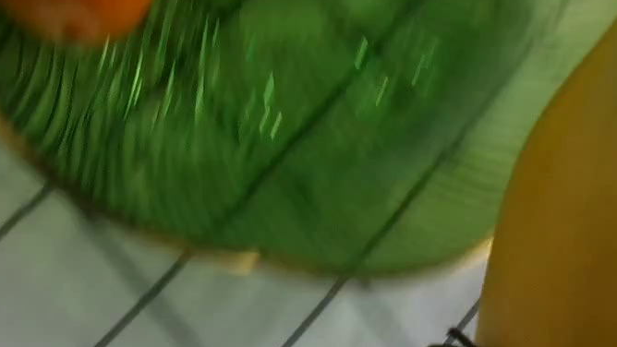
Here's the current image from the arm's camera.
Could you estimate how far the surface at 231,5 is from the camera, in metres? 0.262 metres
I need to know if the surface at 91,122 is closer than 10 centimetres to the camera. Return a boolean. False
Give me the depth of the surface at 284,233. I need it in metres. 0.243 metres
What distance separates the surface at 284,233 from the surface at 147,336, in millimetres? 52 millimetres
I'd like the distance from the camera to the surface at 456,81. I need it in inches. 10.8 inches
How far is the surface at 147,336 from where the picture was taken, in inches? 9.7 inches
